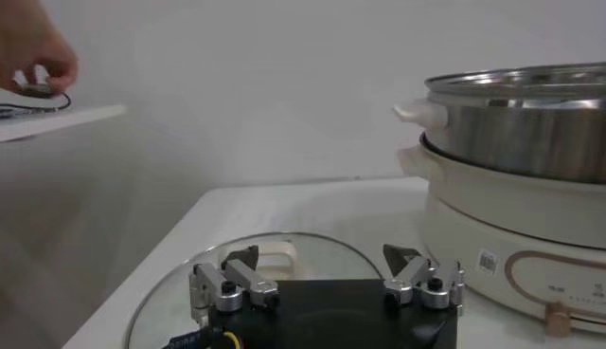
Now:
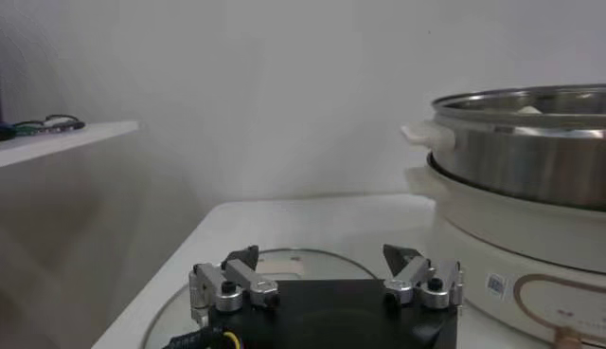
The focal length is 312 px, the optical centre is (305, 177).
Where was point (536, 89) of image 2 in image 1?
[529, 69]
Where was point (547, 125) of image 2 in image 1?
[542, 97]
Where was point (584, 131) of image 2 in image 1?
[579, 101]
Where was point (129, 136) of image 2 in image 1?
[116, 120]
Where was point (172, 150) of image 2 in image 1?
[162, 135]
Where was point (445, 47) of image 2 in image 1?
[439, 29]
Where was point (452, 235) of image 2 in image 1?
[444, 215]
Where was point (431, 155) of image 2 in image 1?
[424, 134]
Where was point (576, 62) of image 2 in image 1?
[570, 43]
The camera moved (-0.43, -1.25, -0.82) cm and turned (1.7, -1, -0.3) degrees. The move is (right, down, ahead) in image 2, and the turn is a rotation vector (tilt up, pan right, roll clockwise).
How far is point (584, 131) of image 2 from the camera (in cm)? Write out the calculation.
In image 1: (579, 101)
Lens distortion: small
With the camera's turn undone = (579, 101) rotated by (-1.7, 1, 0.3) degrees = (587, 111)
Parallax in y = 111 - 131 = -20 px
Pixels from centre = 111 - 177 = -66 px
Depth = (focal length * move down - pixels from centre * move ahead) / parallax = (312 * (-1.25) - (-66) * (-0.82)) / (-20) = (-390 - 54.12) / (-20) = -444.12 / (-20) = 22.2 cm
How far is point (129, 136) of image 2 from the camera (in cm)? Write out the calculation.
In image 1: (116, 120)
Lens distortion: small
With the camera's turn undone = (116, 120) rotated by (-1.7, 1, 0.3) degrees = (125, 129)
Parallax in y = 129 - 136 = -7 px, too small to triangulate
Depth: about 69.8 cm
